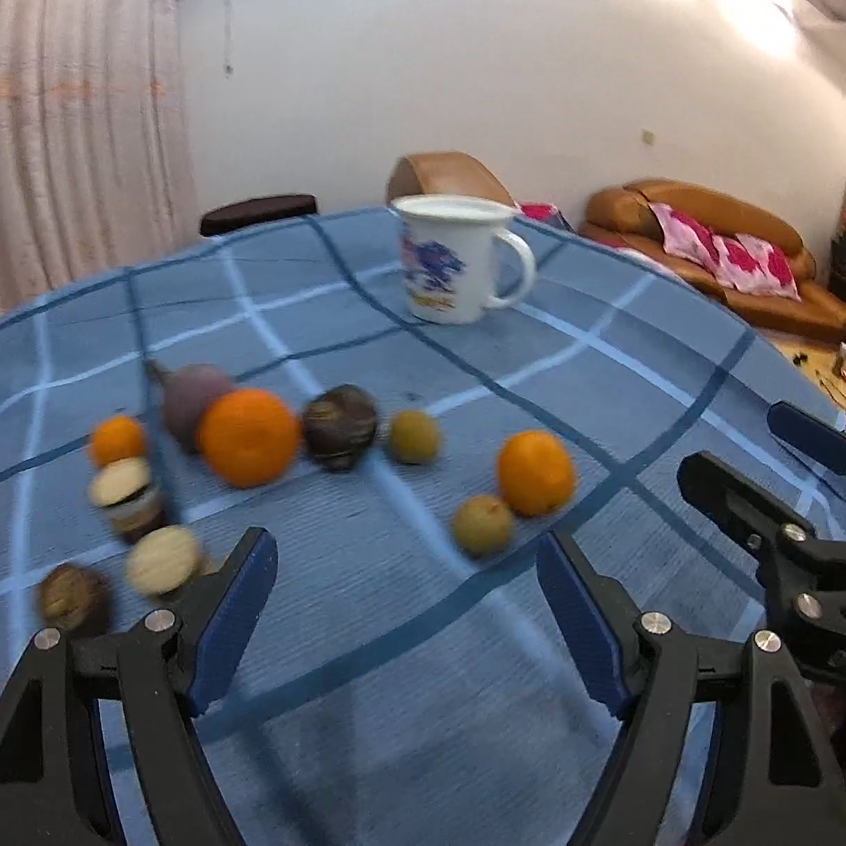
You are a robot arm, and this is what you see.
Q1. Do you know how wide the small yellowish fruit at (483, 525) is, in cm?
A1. That'd be about 2.6 cm.

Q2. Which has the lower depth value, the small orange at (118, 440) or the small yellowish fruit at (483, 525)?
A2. Pretty sure it's the small yellowish fruit.

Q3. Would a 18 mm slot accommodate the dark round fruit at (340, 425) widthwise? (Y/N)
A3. N.

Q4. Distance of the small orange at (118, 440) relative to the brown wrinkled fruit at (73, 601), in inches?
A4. It comes to 3.8 in.

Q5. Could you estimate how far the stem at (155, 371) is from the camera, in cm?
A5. Approximately 20.5 cm.

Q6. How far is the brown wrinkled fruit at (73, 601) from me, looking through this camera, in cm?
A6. 12.4 cm, roughly.

